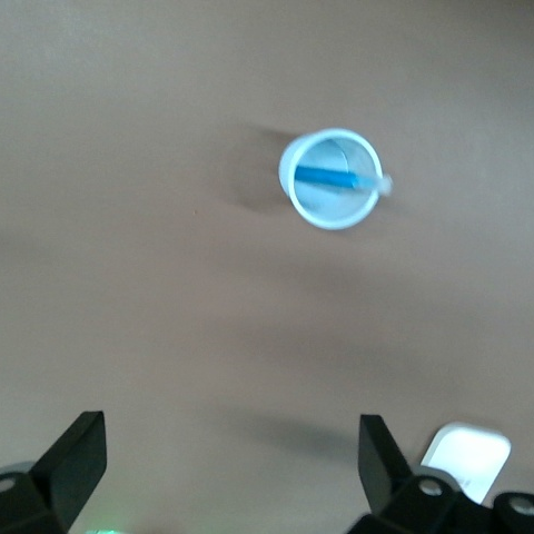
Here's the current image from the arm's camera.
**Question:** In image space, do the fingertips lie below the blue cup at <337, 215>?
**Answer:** yes

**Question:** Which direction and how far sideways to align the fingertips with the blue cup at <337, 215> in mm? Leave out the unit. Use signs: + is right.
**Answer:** 88

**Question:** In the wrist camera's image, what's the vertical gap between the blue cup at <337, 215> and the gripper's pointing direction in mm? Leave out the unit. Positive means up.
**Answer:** 82

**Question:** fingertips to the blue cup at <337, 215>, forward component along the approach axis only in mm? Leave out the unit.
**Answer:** 291

